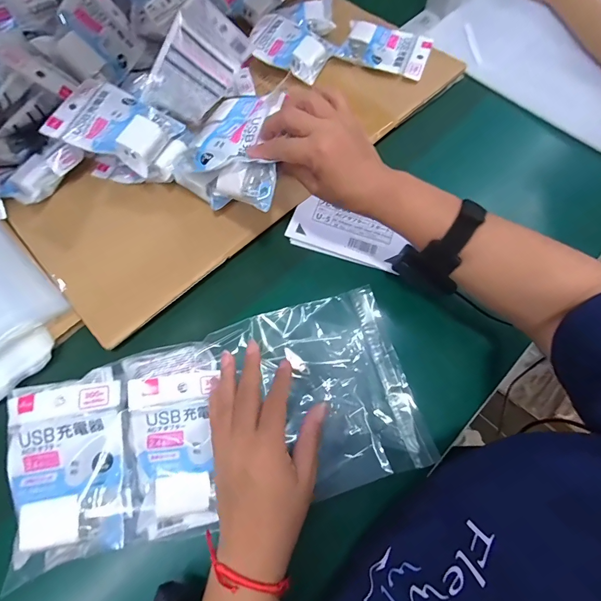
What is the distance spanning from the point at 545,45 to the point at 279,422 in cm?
72.6

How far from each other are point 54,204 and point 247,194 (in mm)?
282

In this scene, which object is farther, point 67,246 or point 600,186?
point 600,186

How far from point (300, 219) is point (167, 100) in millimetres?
217

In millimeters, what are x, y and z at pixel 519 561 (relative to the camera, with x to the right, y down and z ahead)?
(116, 138, 193)

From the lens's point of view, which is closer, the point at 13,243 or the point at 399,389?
the point at 399,389

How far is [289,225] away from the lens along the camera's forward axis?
0.456m

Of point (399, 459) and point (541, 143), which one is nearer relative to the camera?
point (399, 459)

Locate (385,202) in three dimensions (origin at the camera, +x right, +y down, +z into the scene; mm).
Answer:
(79, -92, 339)

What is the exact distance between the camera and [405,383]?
0.392 m

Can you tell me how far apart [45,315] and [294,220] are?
30.0 cm

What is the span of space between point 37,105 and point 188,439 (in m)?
0.441

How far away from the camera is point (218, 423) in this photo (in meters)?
0.305

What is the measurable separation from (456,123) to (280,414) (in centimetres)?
58.3

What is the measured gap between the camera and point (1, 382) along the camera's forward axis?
1.192 ft

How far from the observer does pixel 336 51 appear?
548mm

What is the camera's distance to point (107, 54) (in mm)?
471

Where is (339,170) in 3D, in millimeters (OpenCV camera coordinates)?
(35, -118, 329)

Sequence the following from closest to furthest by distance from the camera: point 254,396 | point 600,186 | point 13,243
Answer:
point 254,396, point 13,243, point 600,186

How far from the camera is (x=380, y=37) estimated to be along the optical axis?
1.797 ft

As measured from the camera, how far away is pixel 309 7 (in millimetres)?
574

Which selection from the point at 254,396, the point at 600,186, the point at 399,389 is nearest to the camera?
the point at 254,396

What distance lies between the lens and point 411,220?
1.124 feet
